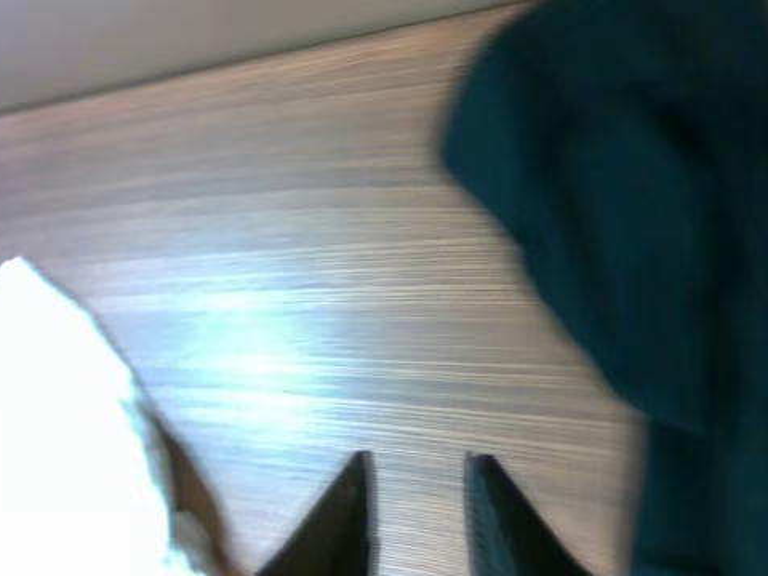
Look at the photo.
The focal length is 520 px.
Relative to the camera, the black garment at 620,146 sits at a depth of 236 mm.
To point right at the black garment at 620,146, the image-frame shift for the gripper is up.
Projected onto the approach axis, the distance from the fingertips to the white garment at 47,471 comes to 210 mm.
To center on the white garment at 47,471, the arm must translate left.
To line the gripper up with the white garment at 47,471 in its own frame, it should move 281 mm left and 206 mm down.
